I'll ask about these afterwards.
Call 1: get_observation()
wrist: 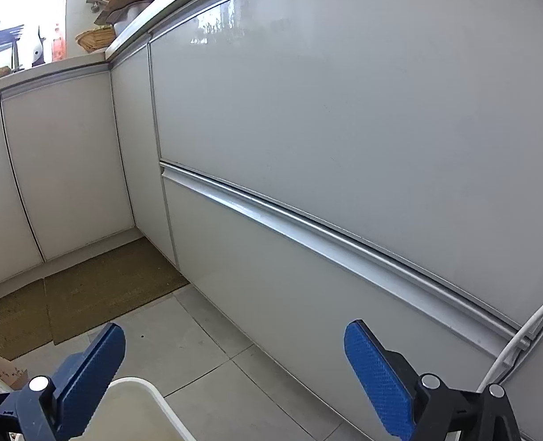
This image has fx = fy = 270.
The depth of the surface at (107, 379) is 0.071 m.
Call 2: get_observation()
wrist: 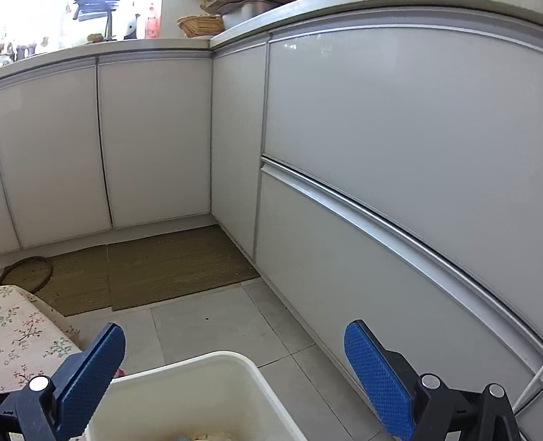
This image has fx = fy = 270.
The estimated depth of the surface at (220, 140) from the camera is 0.896 m.
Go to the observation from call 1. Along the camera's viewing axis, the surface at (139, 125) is 0.638 m out.
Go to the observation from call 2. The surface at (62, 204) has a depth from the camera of 0.764 m.
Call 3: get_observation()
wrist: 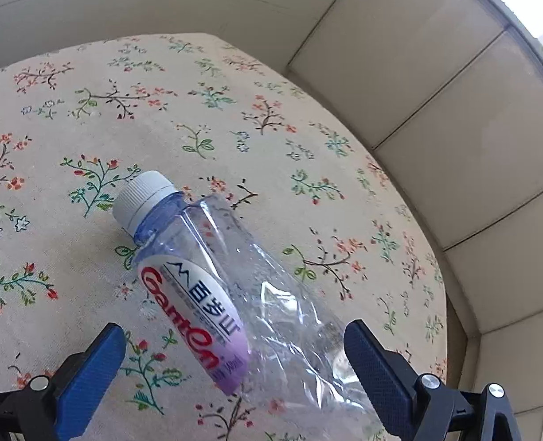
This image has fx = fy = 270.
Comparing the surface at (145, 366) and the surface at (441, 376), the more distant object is the surface at (441, 376).
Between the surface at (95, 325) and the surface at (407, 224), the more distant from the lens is the surface at (407, 224).
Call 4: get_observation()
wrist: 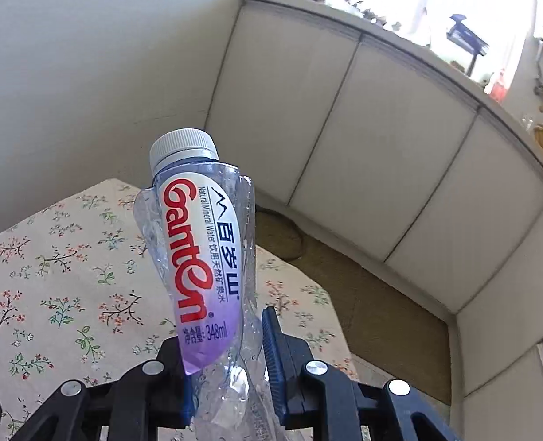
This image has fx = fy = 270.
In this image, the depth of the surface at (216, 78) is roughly 0.850 m.
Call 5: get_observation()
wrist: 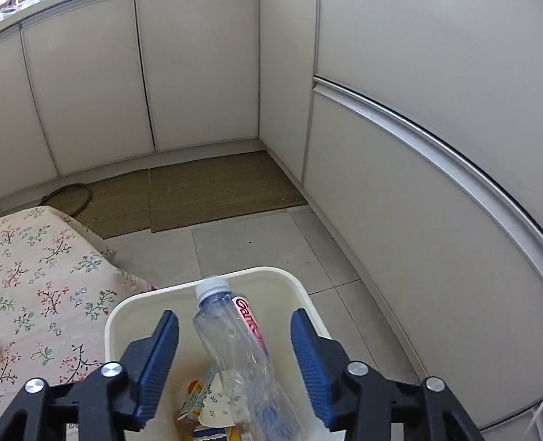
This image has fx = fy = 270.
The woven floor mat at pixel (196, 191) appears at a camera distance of 0.886 m.
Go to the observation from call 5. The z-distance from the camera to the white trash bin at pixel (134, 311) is 0.268 m.
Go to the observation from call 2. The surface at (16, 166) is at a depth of 0.609 m.
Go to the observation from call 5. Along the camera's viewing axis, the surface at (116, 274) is 0.312 m out.
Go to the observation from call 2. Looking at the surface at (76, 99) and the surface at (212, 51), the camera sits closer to the surface at (76, 99).
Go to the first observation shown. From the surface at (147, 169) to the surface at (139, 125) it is 0.127 m.
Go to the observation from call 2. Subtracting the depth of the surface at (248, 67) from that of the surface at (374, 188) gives -0.258 m.
